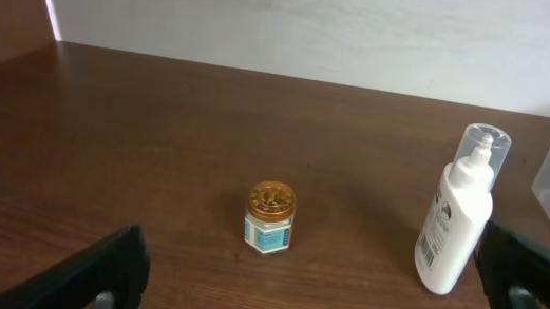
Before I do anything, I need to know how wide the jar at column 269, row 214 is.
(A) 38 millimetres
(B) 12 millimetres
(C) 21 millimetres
(A)
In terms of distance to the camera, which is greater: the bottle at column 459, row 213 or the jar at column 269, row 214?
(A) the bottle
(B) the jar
(B)
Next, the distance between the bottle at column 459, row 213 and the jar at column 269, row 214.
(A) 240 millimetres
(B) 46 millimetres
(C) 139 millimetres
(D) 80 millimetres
(C)
